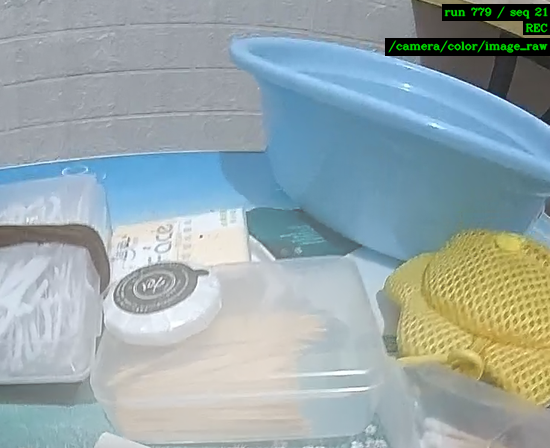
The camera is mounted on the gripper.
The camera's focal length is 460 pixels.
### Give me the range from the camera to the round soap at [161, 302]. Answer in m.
0.136 m.

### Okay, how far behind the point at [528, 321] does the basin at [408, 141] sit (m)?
0.048 m.

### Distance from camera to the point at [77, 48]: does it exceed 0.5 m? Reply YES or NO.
YES.

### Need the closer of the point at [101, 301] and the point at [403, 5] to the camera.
The point at [101, 301].

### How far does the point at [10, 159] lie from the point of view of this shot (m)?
0.653 m.

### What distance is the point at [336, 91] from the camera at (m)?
0.203 m.

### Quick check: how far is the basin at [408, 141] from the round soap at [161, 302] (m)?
0.137 m.

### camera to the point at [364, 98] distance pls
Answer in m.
0.199 m.

